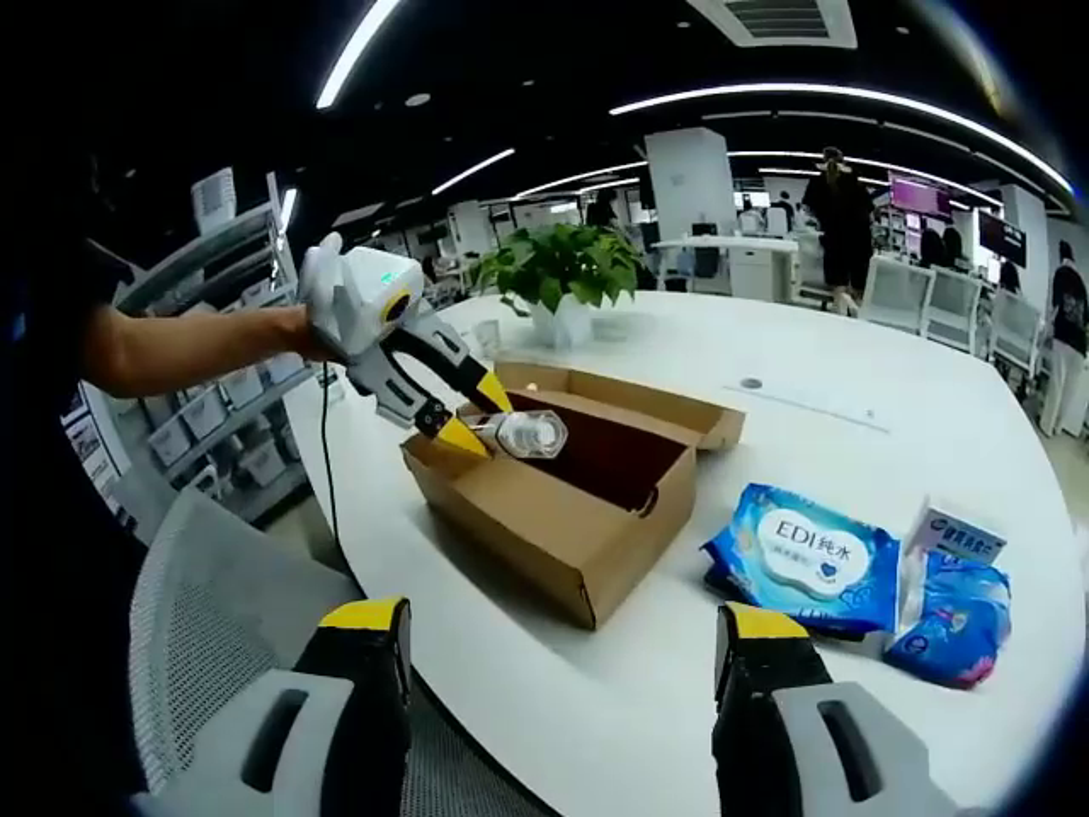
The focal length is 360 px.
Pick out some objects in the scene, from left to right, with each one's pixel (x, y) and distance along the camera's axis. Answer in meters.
1. white small box: [264, 463], 1.813 m
2. white small box: [279, 368], 1.719 m
3. green potted plant: [552, 276], 0.685 m
4. brown cardboard box: [582, 526], 0.360 m
5. white desk: [761, 268], 2.489 m
6. white office chair: [776, 217], 3.872 m
7. blue wet wipes pack: [786, 552], 0.242 m
8. white office chair: [809, 281], 2.297 m

